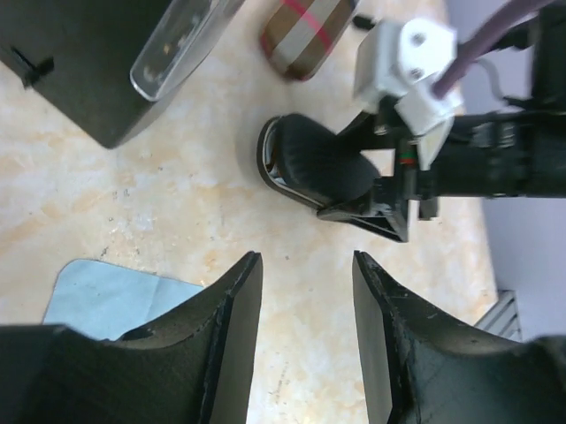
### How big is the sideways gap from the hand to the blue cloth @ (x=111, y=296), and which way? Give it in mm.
Left by 116 mm.

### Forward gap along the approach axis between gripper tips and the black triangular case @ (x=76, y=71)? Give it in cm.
9.4 cm.

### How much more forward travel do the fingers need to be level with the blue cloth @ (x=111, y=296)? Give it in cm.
2.6 cm.

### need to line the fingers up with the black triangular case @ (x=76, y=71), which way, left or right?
Left.

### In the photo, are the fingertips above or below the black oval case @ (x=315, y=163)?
Below.

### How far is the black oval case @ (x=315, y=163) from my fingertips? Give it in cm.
14.9 cm.

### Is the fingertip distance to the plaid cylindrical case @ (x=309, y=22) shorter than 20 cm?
No.

